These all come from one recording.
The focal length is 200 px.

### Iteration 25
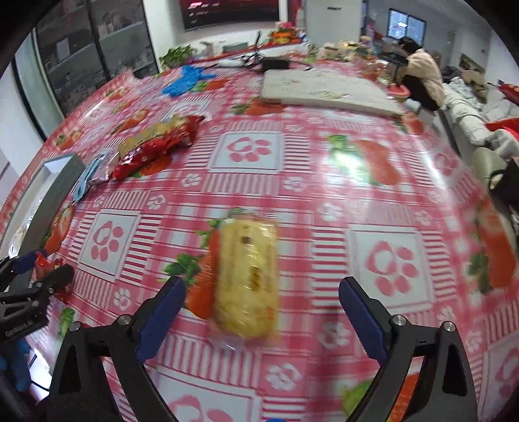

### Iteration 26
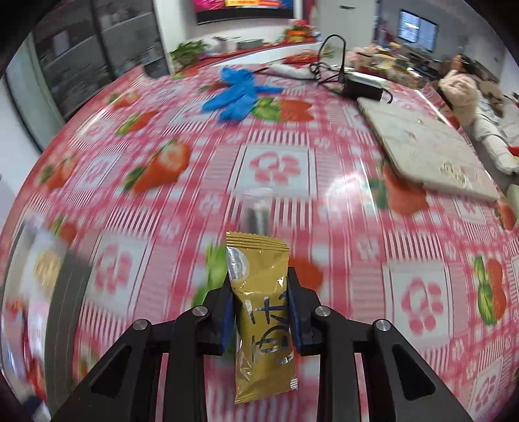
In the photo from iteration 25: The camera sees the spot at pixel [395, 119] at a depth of 24.3 centimeters.
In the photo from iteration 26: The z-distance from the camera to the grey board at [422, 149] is 18.0 centimeters.
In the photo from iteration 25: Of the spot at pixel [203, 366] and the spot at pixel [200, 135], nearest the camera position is the spot at pixel [203, 366].
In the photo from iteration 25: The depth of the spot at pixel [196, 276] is 13.2 centimeters.
